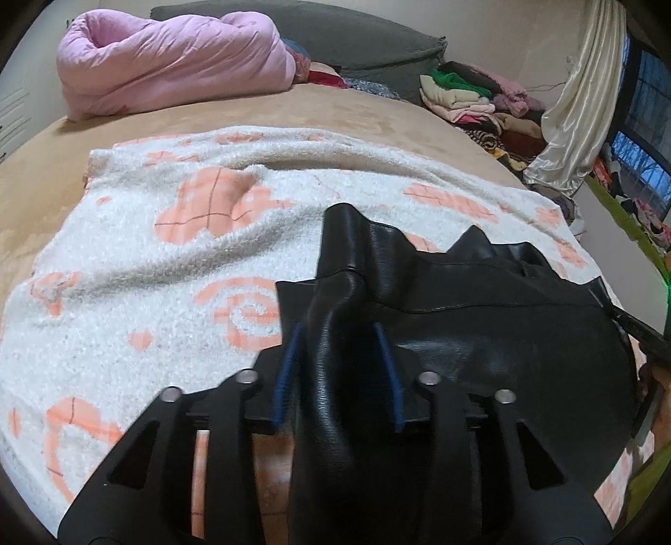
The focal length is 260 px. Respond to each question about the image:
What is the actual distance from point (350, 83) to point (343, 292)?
1673 mm

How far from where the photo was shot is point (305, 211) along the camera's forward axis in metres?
0.23

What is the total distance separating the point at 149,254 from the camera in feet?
0.49

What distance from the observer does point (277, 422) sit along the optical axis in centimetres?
6.1

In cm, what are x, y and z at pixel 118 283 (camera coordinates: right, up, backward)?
(-14.8, -1.1, -13.0)

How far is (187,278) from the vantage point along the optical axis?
15.9 cm

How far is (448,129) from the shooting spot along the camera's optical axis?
985 millimetres

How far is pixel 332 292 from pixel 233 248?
10.3 centimetres

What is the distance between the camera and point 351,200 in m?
0.28

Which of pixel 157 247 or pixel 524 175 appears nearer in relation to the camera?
pixel 157 247

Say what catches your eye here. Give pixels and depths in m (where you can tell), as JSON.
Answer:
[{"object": "tan bed", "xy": [293, 109], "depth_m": 0.581}, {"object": "rolled pink quilt", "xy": [176, 55]}, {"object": "black leather garment", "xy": [482, 335]}, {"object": "grey headboard cushion", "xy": [357, 37]}, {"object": "cream curtain", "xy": [578, 97]}]

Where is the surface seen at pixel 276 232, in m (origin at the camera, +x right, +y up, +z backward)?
(-0.047, 0.029, -0.205)

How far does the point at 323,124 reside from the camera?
1.688 ft

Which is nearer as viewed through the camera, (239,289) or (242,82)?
(239,289)

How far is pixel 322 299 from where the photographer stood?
4.42 inches

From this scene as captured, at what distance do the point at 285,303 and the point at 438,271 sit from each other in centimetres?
10.7

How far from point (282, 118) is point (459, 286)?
51.7 cm

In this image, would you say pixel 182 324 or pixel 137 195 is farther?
pixel 137 195
